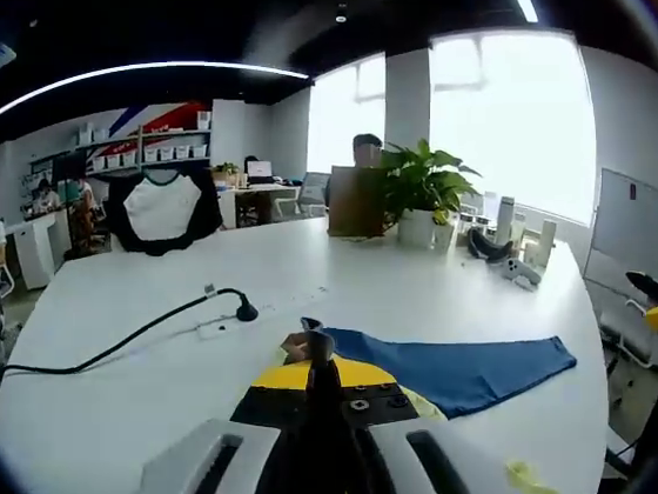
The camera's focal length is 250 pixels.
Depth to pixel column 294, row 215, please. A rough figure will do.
289 cm
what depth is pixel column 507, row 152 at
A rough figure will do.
169 cm
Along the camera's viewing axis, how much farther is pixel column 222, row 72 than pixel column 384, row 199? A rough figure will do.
241 cm
